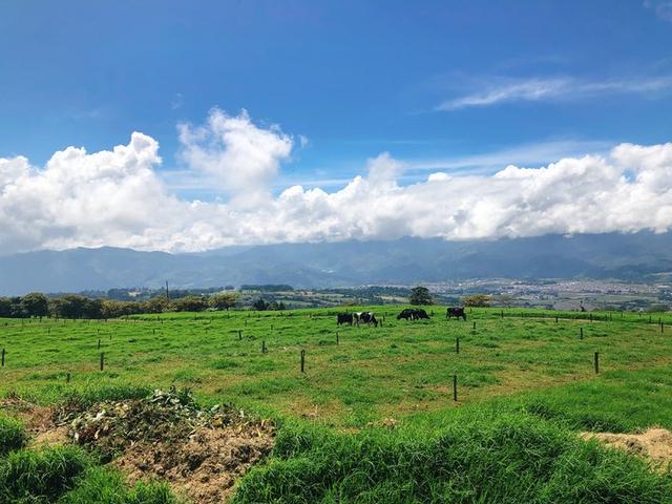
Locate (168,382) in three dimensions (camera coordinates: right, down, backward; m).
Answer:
(-7.70, 6.01, -20.08)

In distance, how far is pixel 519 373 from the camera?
71.7 feet

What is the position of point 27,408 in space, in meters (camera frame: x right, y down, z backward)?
(-8.71, 4.43, -12.33)

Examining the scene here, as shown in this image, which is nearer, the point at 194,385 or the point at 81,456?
the point at 81,456

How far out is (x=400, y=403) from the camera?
54.5 ft

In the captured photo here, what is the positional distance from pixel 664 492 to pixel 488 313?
2364 inches

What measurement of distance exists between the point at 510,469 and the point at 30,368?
27792 mm

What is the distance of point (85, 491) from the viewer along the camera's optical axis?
793 centimetres

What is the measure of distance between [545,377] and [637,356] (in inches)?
378

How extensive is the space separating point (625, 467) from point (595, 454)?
1.67ft

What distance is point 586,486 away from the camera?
278 inches

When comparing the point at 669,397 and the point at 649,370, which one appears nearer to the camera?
the point at 669,397

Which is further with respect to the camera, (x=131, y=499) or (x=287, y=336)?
(x=287, y=336)

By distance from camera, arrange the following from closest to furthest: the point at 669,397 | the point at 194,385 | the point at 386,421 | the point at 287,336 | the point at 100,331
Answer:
1. the point at 386,421
2. the point at 669,397
3. the point at 194,385
4. the point at 287,336
5. the point at 100,331

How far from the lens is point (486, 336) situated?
111ft

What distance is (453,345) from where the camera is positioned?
29.8m

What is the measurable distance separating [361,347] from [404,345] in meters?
2.95

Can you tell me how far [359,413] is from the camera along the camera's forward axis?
1502cm

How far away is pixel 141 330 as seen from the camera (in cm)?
5000

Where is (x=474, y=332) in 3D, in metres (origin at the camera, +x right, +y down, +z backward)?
(11.43, 6.65, -36.12)

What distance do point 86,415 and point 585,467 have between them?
11016mm

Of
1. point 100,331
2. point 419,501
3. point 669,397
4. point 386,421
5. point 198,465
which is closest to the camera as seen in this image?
point 419,501

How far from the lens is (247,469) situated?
27.7ft
